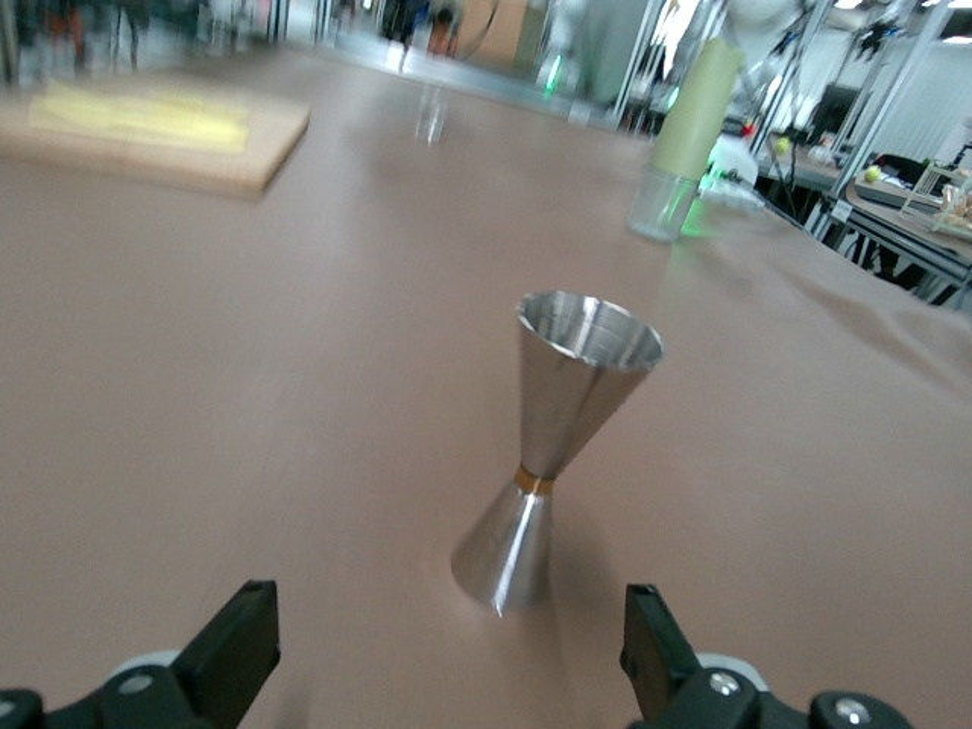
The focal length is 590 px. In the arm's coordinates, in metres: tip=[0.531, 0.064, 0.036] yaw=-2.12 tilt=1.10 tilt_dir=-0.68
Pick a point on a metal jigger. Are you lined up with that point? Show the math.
Metal jigger: at (599, 371)
Going straight down, the gripper lands at: (424, 687)
Error right in the picture ≈ 0.030 m
Error up in the picture ≈ 0.036 m
Picture right, in the arm's axes = (cos(yaw), sin(yaw)) = (cos(-2.12), sin(-2.12)) = (-0.522, -0.853)
Picture up, in the arm's axes = (-sin(yaw), cos(yaw)) = (0.853, -0.522)
Move = error right · picture right + error up · picture up = 0.030 · (-0.522, -0.853) + 0.036 · (0.853, -0.522) = (0.015, -0.044) m
New position = tip + move = (0.531, 0.064) + (0.015, -0.044) = (0.546, 0.020) m
Distance to move = √(0.015² + (-0.044)²) = 0.046 m
Lined up (within 0.02 m)? 0.046 ≥ 0.02, so no
